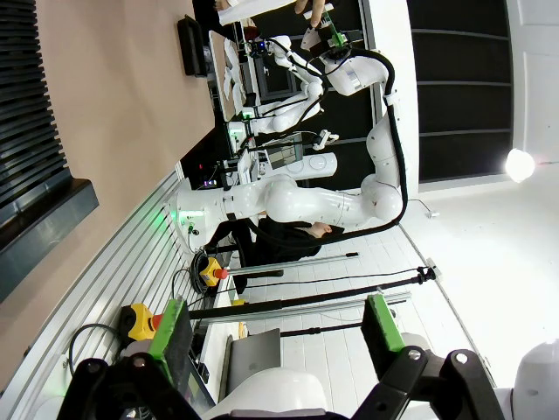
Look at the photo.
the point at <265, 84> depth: 454 cm
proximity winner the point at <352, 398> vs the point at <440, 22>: the point at <352, 398>
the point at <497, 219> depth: 412 cm
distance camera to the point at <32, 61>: 21 cm
